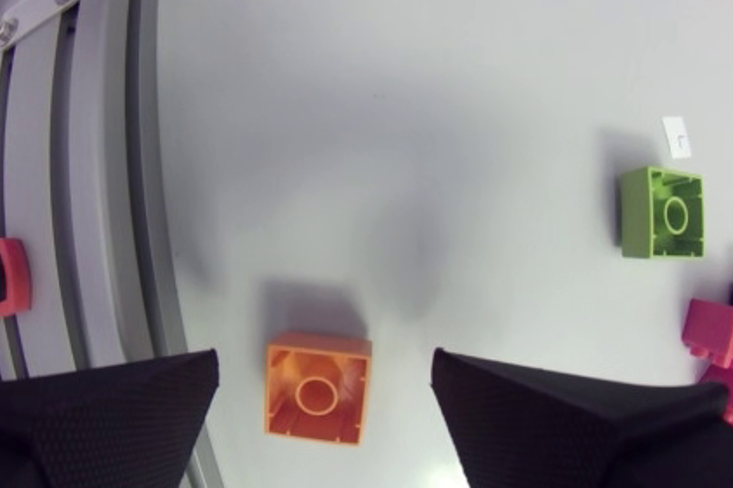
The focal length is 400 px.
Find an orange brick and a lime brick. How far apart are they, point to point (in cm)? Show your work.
Orange brick: pixel (316, 391), depth ≈ 12.2 cm
Lime brick: pixel (659, 212), depth ≈ 10.2 cm
Difference in the image plane ≈ 13.3 cm
Depth difference = 12.2 - 10.2 = 2.0 cm
Total distance = sqrt(difference in the image plane^2 + depth difference^2) = sqrt(13.3^2 + 2.0^2) = 13.4 cm
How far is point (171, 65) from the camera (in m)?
0.142
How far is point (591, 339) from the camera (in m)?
0.124
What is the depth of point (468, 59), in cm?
12.7
